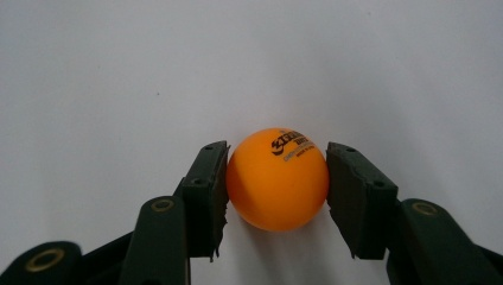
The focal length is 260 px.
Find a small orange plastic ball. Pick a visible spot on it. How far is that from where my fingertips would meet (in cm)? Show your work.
Where the fingertips would meet: pixel (271, 157), depth ≈ 11.2 cm
Small orange plastic ball: pixel (277, 178), depth ≈ 7.2 cm
Ahead = object depth − fingertip depth = 7.2 − 11.2 = -4.0 cm
Right of the fingertips ≈ -0.2 cm
Down from the fingertips ≈ 0.4 cm
Total distance = √(ahead² + right² + down²) = √((-4.0)² + (-0.2)² + 0.4²) = 4.0 cm
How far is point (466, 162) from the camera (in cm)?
12.3
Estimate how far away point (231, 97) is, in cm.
13.6
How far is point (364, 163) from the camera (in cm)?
7.7
